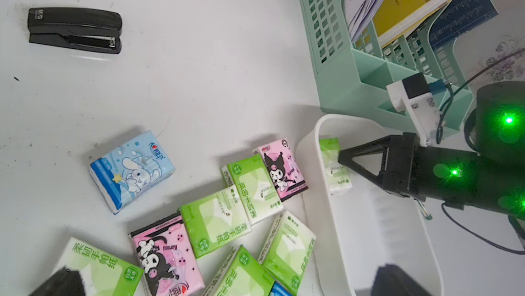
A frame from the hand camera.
Along the tool axis, the light green pack at x=237, y=292 sits beyond the tool tip by 14 cm.
In the tool frame, the up-or-down offset from the tool line to the light green pack at x=237, y=292 is 21 cm down.
To line the gripper up with the black stapler, it should move 20 cm to the left and 0 cm up.
The box at x=136, y=166 is located 26 cm from the end effector's fingertips.
The forward distance from the fingertips along the tool axis to the black stapler is 30 cm.
